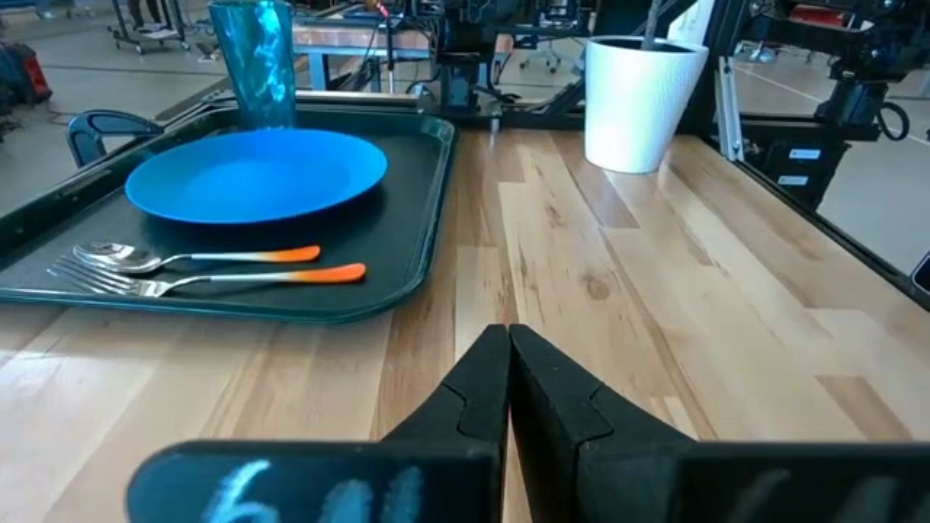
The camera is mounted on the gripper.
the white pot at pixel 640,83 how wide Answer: 11.0 cm
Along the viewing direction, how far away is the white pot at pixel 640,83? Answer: 50.0 cm
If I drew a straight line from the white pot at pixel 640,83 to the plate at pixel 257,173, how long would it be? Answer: 42.6 cm
